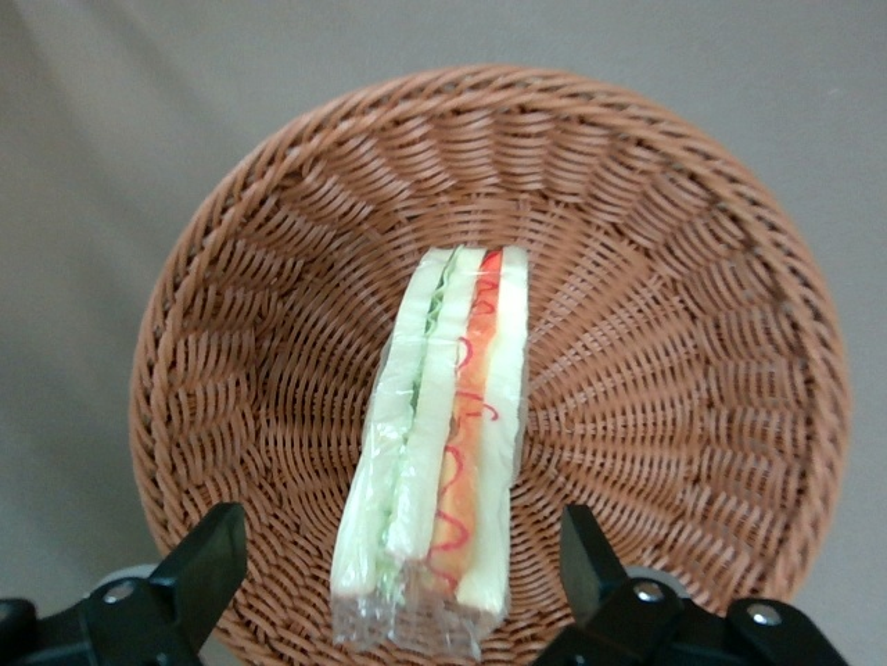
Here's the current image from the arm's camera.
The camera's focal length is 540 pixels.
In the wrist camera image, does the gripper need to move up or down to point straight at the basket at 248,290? Up in the wrist-cam view.
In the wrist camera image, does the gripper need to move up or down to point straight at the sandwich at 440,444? Up in the wrist-cam view.
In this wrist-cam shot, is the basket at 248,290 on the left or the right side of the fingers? Left, that's it.
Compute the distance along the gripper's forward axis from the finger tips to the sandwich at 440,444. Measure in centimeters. 0.9 centimeters in the pointing direction.
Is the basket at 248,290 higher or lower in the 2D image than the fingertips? The basket at 248,290 is higher in the 2D image.
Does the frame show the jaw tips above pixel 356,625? Yes.
